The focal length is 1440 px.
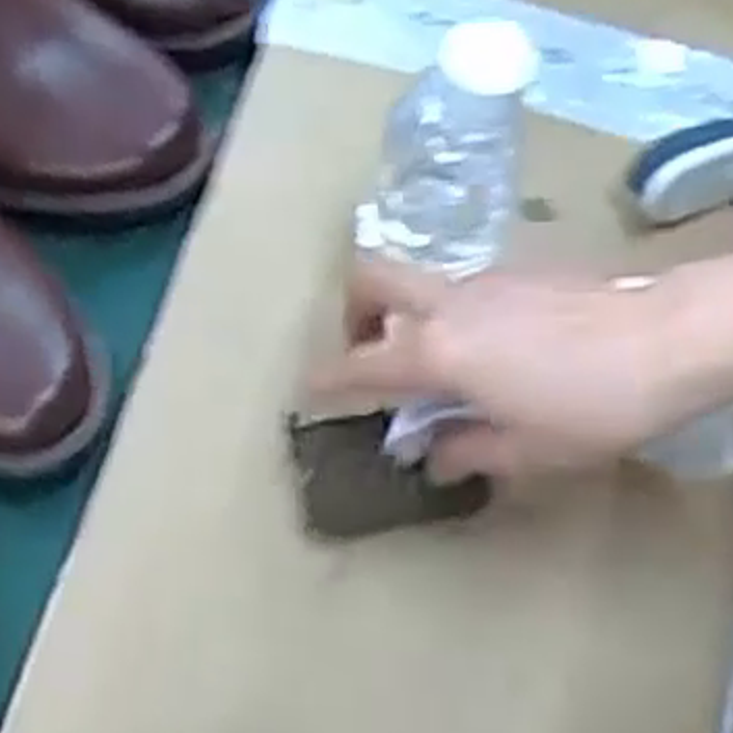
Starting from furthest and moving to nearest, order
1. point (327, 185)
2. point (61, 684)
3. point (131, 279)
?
1. point (327, 185)
2. point (131, 279)
3. point (61, 684)

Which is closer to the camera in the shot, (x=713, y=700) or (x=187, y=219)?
(x=713, y=700)

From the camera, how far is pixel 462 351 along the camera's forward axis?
47.6 cm

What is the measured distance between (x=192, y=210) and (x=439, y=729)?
0.236 metres

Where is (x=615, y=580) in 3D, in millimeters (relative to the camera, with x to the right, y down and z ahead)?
(94, 81, 560)

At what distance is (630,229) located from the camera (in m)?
0.627

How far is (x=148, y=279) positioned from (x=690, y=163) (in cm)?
22.6

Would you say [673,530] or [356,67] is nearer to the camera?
[673,530]

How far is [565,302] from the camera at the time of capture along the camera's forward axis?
47.9 cm

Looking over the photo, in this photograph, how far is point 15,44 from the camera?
60.2 cm

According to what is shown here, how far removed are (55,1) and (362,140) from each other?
0.150 m

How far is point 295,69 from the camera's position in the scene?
64.9 cm

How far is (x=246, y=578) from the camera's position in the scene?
21.38 inches

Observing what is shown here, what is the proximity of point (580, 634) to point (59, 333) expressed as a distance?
0.768 feet

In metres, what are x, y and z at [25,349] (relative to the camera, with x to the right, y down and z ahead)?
(-0.135, -0.006, 0.563)

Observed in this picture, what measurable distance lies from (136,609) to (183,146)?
204 millimetres

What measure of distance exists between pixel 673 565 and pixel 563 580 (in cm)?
4.2

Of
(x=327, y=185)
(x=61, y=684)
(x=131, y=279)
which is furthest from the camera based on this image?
(x=327, y=185)

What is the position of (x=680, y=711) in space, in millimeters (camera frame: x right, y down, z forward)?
(117, 129, 559)

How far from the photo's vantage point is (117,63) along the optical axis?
0.626m

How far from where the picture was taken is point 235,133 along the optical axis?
2.132 feet

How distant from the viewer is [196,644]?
541 millimetres
